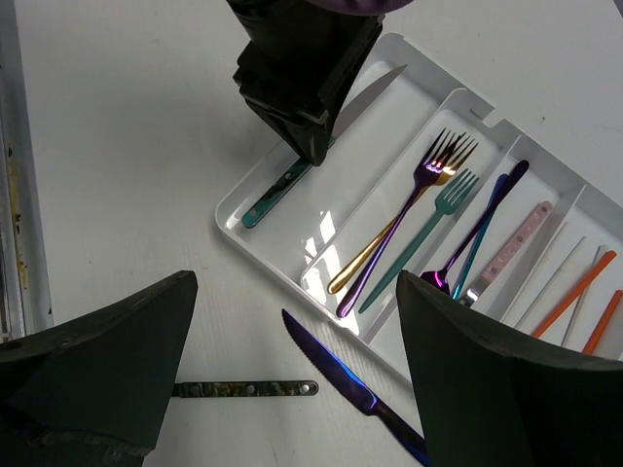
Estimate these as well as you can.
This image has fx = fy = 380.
Who's closer to the camera, the surface at column 443, row 327 or the surface at column 61, row 413? Answer: Of the surface at column 443, row 327 and the surface at column 61, row 413, the lower depth value goes to the surface at column 61, row 413.
What's the camera depth reading for the surface at column 180, row 428? Answer: In camera coordinates, the surface at column 180, row 428 has a depth of 0.314m.
farther from camera: the surface at column 452, row 136 than the surface at column 272, row 350? Answer: Yes.
Length of the straight line joining the surface at column 452, row 136 and the surface at column 272, row 350? Answer: A string stretched from the surface at column 452, row 136 to the surface at column 272, row 350 would measure 0.280m.
How far away does the surface at column 201, row 198 sit from the point where this was shot? Answer: The surface at column 201, row 198 appears at a camera distance of 0.365m.
Tell me if the surface at column 238, row 167 is nearer to the camera than 0.61m. Answer: Yes.
